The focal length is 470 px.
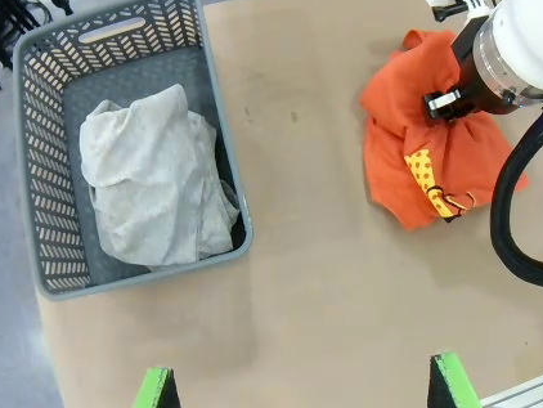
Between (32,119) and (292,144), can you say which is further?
(292,144)

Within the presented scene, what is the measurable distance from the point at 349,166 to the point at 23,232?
1296mm

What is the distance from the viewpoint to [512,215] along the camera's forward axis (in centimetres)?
54.9

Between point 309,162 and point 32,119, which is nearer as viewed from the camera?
point 32,119

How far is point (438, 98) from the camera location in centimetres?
44.3

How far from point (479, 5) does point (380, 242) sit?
29.4 centimetres

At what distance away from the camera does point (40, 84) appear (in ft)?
1.679

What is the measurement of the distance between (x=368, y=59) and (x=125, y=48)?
31.5 cm

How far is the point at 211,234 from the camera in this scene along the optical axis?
500mm

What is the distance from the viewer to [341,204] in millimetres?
554

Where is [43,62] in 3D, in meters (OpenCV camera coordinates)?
(-0.283, -0.175, 0.509)

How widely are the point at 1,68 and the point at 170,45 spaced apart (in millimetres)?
1382

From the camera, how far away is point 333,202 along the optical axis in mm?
555

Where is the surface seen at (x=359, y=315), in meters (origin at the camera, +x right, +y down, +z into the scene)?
(0.104, 0.132, 0.532)

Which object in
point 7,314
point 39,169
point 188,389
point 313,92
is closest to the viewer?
point 39,169

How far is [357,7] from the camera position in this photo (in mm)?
600

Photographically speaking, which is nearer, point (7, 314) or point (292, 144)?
point (292, 144)

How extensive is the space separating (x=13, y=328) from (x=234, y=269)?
1.240 m

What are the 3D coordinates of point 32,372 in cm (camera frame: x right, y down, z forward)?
(-81.6, 55.7, 135.8)

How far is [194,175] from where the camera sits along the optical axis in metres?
0.472

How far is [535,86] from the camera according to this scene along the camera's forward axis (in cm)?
31.3

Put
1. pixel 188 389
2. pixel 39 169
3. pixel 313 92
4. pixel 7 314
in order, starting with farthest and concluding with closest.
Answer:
pixel 7 314 → pixel 313 92 → pixel 188 389 → pixel 39 169
